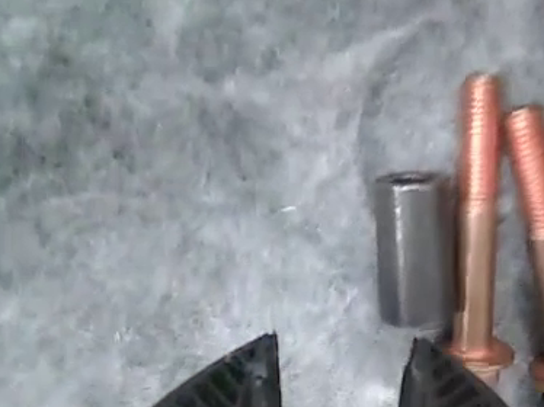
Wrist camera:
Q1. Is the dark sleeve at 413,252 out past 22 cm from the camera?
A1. No.

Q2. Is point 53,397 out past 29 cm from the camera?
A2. No.

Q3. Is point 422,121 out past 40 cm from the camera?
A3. No.

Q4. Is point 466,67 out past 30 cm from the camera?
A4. No.

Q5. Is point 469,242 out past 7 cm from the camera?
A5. Yes.

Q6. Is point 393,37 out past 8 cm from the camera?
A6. Yes.

